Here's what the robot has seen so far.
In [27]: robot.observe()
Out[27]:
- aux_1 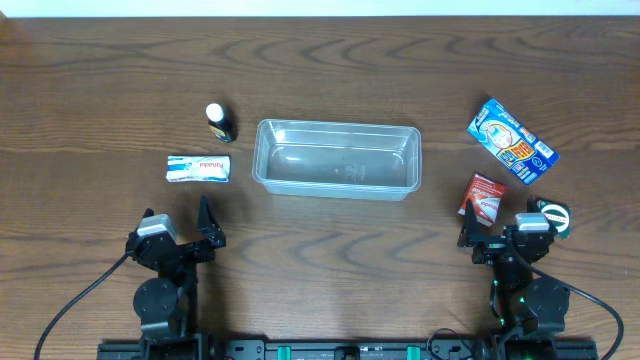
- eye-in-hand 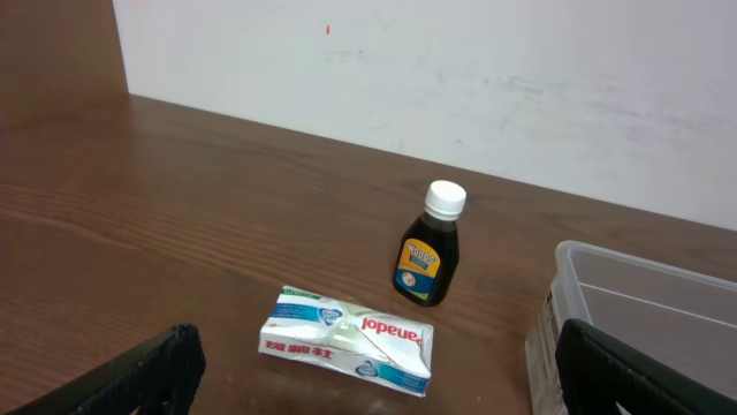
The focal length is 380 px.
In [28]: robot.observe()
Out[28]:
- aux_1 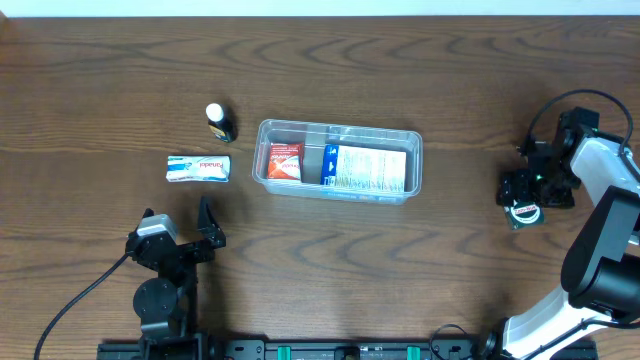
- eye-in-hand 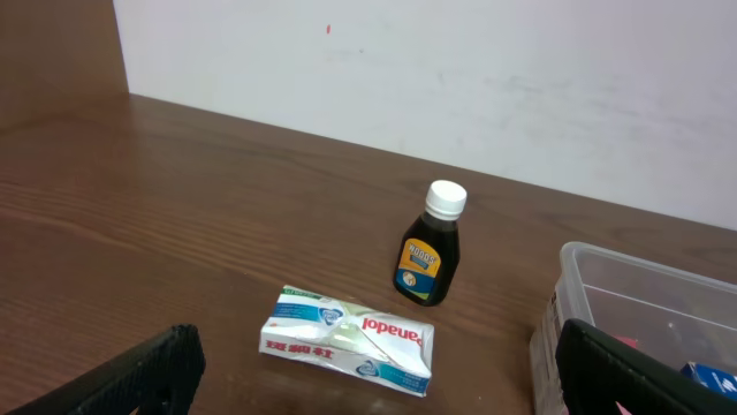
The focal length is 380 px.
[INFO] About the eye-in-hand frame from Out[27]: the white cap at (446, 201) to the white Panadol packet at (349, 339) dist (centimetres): 12
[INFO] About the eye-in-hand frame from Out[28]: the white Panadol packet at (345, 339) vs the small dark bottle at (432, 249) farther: small dark bottle
